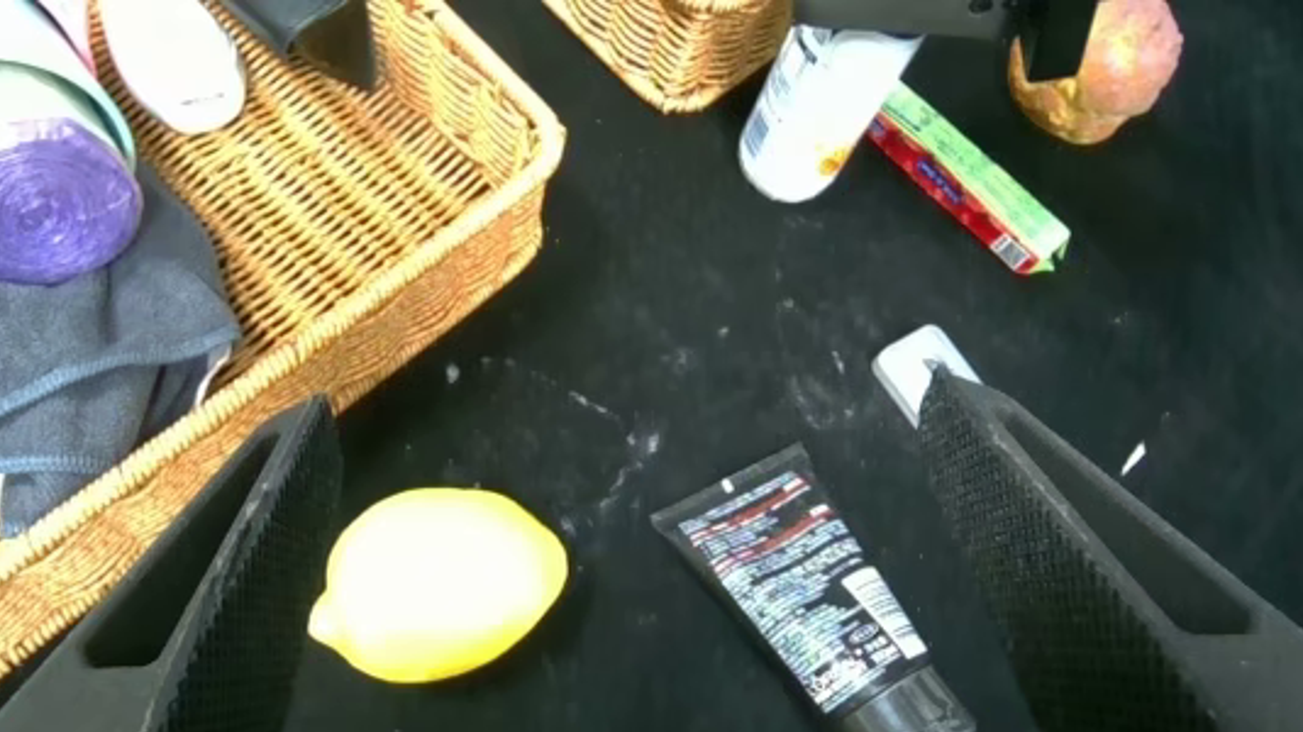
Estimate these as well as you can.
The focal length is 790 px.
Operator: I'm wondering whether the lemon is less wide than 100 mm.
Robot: yes
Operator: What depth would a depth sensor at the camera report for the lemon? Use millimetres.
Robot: 255 mm
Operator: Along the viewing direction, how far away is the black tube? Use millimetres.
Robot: 294 mm
